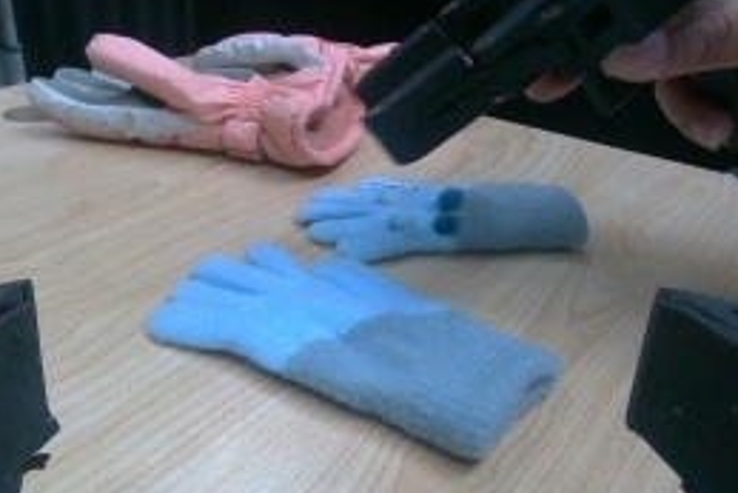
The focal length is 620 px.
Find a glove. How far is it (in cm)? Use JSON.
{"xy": [394, 218], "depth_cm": 29.5}
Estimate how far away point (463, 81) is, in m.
0.203
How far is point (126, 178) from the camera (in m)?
0.349
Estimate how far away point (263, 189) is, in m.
0.342
